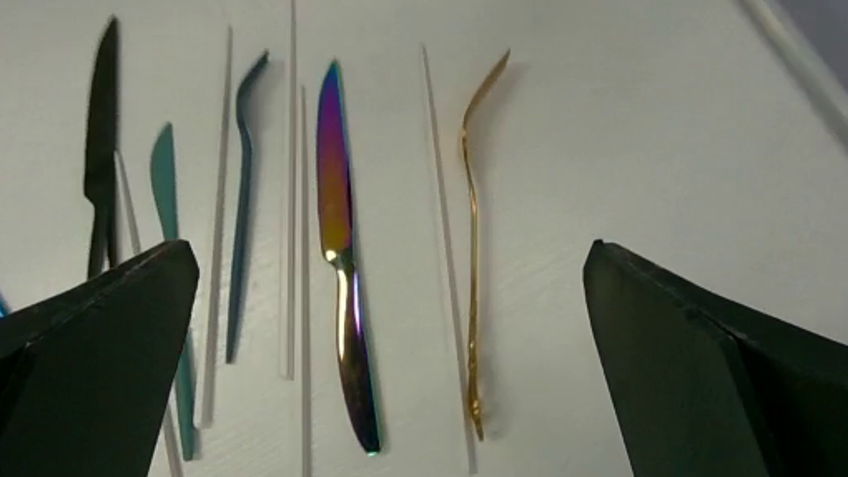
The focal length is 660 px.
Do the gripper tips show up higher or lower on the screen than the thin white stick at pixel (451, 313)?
higher
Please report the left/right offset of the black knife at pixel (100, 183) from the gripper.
169 mm left
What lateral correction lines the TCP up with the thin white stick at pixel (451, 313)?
34 mm right
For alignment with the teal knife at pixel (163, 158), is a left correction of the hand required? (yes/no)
yes
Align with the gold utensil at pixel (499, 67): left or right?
right
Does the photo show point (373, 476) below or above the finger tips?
below
